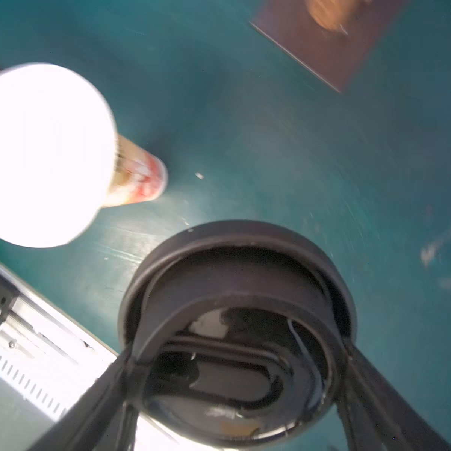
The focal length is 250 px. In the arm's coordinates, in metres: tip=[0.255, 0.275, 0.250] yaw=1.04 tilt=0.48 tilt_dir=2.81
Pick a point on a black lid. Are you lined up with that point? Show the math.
Black lid: pixel (233, 238)
Going straight down, the gripper lands at: (248, 263)
Gap right in the picture ≈ 0.002 m
Gap up in the picture ≈ 0.044 m
Picture right, in the arm's axes = (cos(yaw), sin(yaw)) = (cos(1.04), sin(1.04)) = (0.506, 0.862)
Picture up, in the arm's axes = (-sin(yaw), cos(yaw)) = (-0.862, 0.506)
Move = gap right * picture right + gap up * picture up = 0.002 * (0.506, 0.862) + 0.044 * (-0.862, 0.506) = (-0.037, 0.024) m
Goal = tip + move = (0.255, 0.275) + (-0.037, 0.024) = (0.218, 0.299) m
Distance to move = sqrt((-0.037)^2 + 0.024^2) = 0.044 m
Lined up (within 0.02 m)? 0.044 >= 0.02, so no
